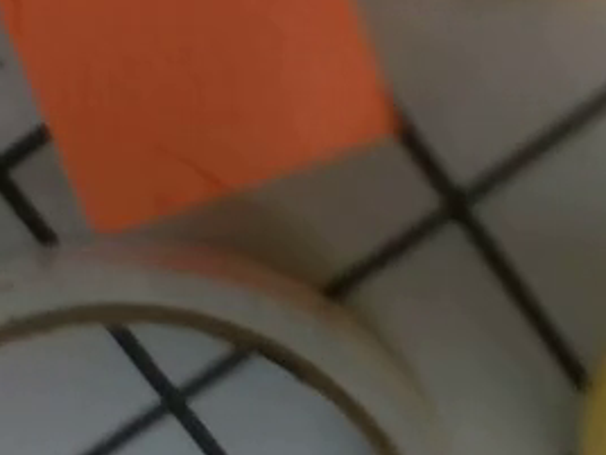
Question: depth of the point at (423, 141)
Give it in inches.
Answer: About 7.6 inches.

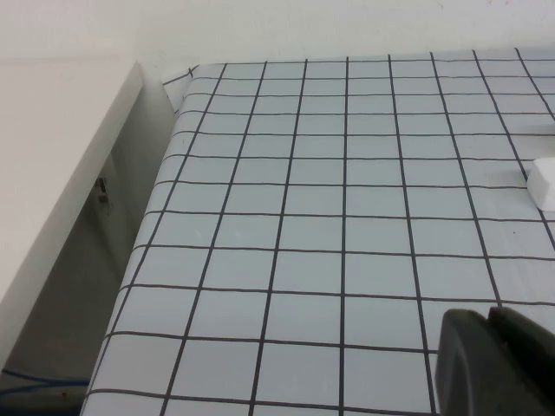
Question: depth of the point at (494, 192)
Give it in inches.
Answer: About 15.9 inches.

